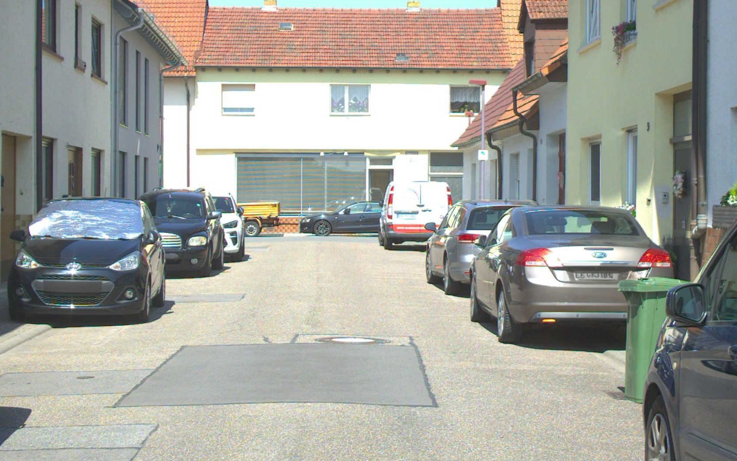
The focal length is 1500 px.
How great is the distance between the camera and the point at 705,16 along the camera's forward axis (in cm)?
1927

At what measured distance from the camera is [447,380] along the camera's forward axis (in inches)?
484

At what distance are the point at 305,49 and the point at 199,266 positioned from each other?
3358 cm

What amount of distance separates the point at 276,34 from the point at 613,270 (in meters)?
47.4

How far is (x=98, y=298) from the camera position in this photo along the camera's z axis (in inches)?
692

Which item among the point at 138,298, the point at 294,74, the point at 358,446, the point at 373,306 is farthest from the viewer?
the point at 294,74

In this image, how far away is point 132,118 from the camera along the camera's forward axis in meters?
36.3

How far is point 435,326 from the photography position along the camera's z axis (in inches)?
684

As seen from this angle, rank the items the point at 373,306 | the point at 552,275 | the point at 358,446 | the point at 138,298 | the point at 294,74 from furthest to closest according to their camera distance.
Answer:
the point at 294,74 → the point at 373,306 → the point at 138,298 → the point at 552,275 → the point at 358,446

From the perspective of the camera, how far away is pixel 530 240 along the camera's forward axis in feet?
50.9

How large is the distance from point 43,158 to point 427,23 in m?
37.8

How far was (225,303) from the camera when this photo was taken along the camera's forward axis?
2079cm

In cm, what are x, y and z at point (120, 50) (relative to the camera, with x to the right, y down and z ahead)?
(-578, -417, 3501)

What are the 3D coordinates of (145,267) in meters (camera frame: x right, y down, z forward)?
(-2.67, 0.45, 17.98)

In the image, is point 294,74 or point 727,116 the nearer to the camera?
point 727,116

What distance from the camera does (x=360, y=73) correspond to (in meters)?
59.2

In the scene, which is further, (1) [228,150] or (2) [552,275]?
(1) [228,150]

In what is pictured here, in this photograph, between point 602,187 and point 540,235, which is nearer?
point 540,235

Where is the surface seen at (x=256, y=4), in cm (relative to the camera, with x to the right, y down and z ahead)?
(-473, -950, 6355)

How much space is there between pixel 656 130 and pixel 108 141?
1475 centimetres

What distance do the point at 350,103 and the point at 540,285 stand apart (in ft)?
161

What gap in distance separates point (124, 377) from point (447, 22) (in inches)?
2020

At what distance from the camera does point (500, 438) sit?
31.0 feet
